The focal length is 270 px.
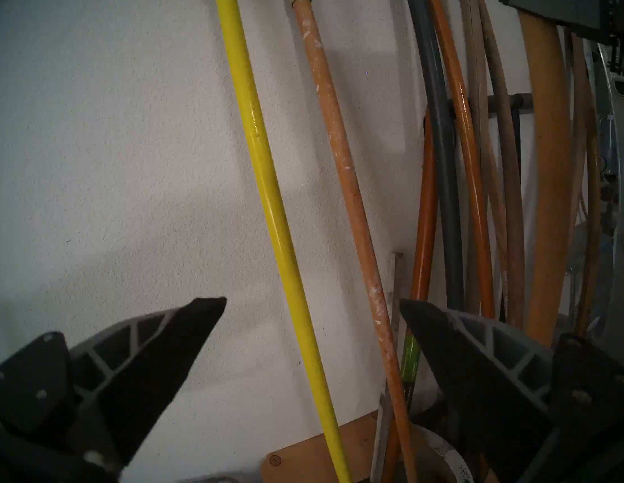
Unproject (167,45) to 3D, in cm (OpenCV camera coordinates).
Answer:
(-18.7, -25.2, 30.2)

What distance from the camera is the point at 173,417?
477mm

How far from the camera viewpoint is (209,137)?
35.8 cm

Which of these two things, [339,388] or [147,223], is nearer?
[147,223]

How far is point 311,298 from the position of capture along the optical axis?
49.5 cm

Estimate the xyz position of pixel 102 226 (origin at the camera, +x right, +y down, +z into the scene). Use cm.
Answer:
(-28.9, -1.9, 34.4)

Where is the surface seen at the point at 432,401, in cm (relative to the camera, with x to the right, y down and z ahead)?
(35.4, 47.3, 75.4)

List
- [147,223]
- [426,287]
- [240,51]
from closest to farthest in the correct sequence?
[240,51] → [147,223] → [426,287]

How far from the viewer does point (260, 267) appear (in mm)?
442

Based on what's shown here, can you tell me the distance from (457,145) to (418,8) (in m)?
0.247

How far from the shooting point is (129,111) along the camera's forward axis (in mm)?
313

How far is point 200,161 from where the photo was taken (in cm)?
36.4

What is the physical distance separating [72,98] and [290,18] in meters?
0.314

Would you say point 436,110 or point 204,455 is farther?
point 204,455

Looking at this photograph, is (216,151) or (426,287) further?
(426,287)

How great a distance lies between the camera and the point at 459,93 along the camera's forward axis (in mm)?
375

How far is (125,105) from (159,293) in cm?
26.9

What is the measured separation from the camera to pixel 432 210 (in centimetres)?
45.1

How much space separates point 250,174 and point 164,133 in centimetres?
12.8

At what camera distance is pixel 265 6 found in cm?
32.5

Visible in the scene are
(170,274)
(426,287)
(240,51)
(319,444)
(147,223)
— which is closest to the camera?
(240,51)

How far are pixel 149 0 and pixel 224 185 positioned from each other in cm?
26.8

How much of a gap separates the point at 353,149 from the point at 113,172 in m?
0.353
